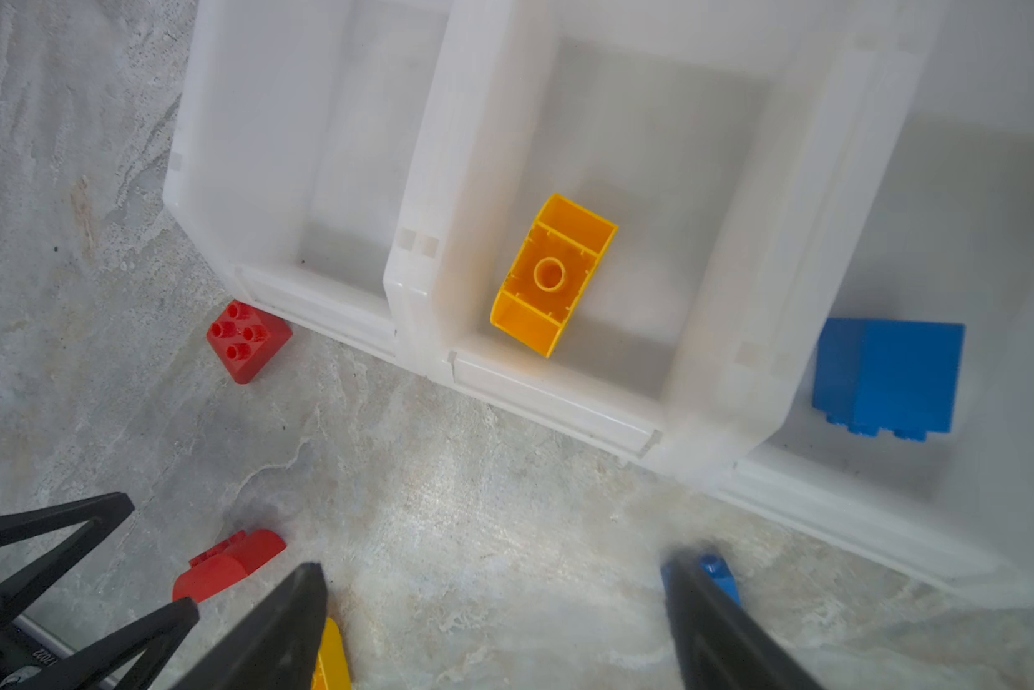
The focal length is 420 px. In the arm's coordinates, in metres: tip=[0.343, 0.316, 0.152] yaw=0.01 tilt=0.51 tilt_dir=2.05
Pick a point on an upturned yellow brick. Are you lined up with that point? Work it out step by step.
Upturned yellow brick: pixel (551, 274)
Going straight down, the gripper lands at: (556, 442)
Error right in the picture ≈ 0.003 m
Error up in the picture ≈ 0.078 m
Picture right, in the arm's axes = (cos(yaw), sin(yaw)) = (cos(0.01), sin(0.01)) = (1.000, 0.010)
Picture up, in the arm's axes = (-sin(yaw), cos(yaw)) = (-0.010, 1.000)
Move = error right × picture right + error up × picture up = 0.003 × (1.000, 0.010) + 0.078 × (-0.010, 1.000) = (0.002, 0.078) m
New position = tip + move = (0.343, 0.316) + (0.002, 0.078) = (0.345, 0.394) m
Distance to move = √(0.002² + 0.078²) = 0.078 m
Lined up (within 0.02 m)? 0.078 ≥ 0.02, so no
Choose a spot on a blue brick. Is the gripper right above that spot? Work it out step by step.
Blue brick: pixel (888, 374)
Going straight down, the gripper lands at: (556, 442)
Error right in the picture ≈ 0.129 m
Error up in the picture ≈ 0.039 m
Picture right, in the arm's axes = (cos(yaw), sin(yaw)) = (cos(0.01), sin(0.01)) = (1.000, 0.010)
Picture up, in the arm's axes = (-sin(yaw), cos(yaw)) = (-0.010, 1.000)
Move = error right × picture right + error up × picture up = 0.129 × (1.000, 0.010) + 0.039 × (-0.010, 1.000) = (0.129, 0.040) m
New position = tip + move = (0.343, 0.316) + (0.129, 0.040) = (0.472, 0.356) m
Distance to move = √(0.129² + 0.040²) = 0.135 m
Lined up (within 0.02 m)? 0.135 ≥ 0.02, so no
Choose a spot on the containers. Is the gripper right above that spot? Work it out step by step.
Containers: pixel (422, 245)
Going straight down, the gripper lands at: (556, 442)
Error right in the picture ≈ -0.039 m
Error up in the picture ≈ 0.084 m
Picture right, in the arm's axes = (cos(yaw), sin(yaw)) = (cos(0.01), sin(0.01)) = (1.000, 0.010)
Picture up, in the arm's axes = (-sin(yaw), cos(yaw)) = (-0.010, 1.000)
Move = error right × picture right + error up × picture up = -0.039 × (1.000, 0.010) + 0.084 × (-0.010, 1.000) = (-0.040, 0.084) m
New position = tip + move = (0.343, 0.316) + (-0.040, 0.084) = (0.303, 0.400) m
Distance to move = √((-0.040)² + 0.084²) = 0.093 m
Lined up (within 0.02 m)? 0.093 ≥ 0.02, so no
